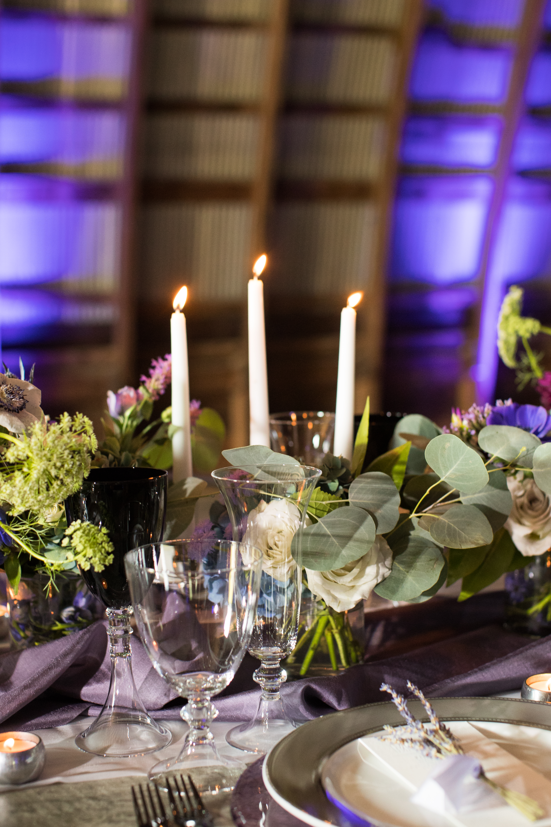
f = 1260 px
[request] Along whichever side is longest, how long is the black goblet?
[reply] 21 cm
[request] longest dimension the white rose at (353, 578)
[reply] 7 cm
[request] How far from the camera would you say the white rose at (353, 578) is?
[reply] 96 cm
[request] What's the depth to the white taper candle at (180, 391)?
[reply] 106 cm
